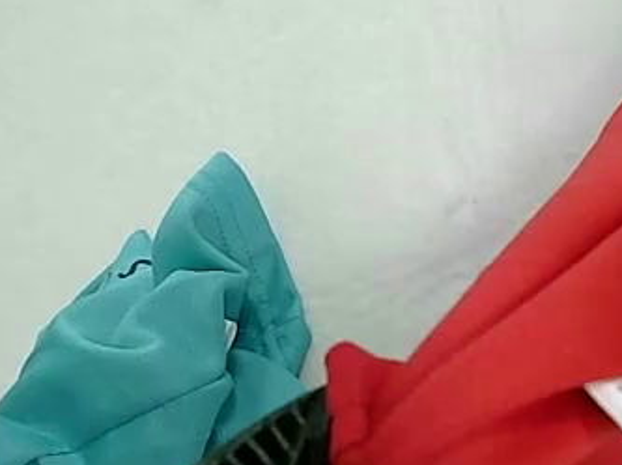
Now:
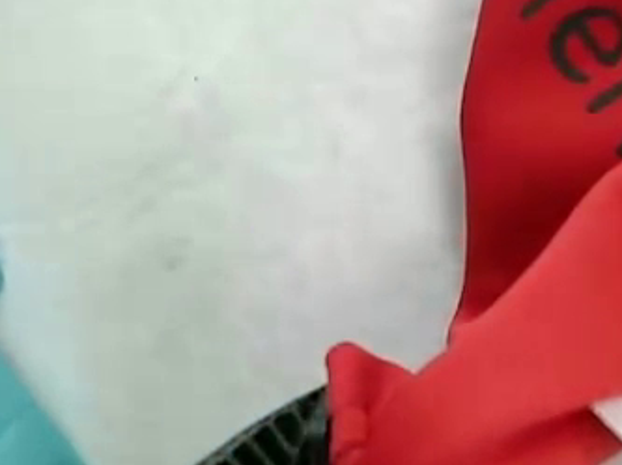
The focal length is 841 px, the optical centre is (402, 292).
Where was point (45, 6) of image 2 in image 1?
[352, 138]
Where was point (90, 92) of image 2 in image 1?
[386, 204]
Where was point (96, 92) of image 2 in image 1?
[391, 205]
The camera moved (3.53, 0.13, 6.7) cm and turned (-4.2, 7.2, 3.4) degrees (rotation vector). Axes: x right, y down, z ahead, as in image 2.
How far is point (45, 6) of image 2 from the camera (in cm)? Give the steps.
Match in image 1: (352, 138)
Lens distortion: small
Corrected for the turn = (352, 138) rotated by (4.2, -7.2, -3.4) degrees = (232, 77)
Parallax in x = 232 - 45 = 187 px
Pixels from centre = 232 - 402 = -170 px
Depth = (focal length * move right - pixels from centre * move ahead) / parallax = (841 * 3.53 - (-170) * 6.7) / 187 = (2968.73 - (-1139)) / 187 = 4107.73 / 187 = 22.0 cm
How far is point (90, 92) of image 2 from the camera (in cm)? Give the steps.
Match in image 1: (386, 204)
Lens distortion: small
Corrected for the turn = (386, 204) rotated by (4.2, -7.2, -3.4) degrees = (272, 144)
Parallax in x = 272 - 90 = 182 px
Pixels from centre = 272 - 402 = -130 px
Depth = (focal length * move right - pixels from centre * move ahead) / parallax = (841 * 3.53 - (-130) * 6.7) / 182 = (2968.73 - (-871)) / 182 = 3839.73 / 182 = 21.1 cm
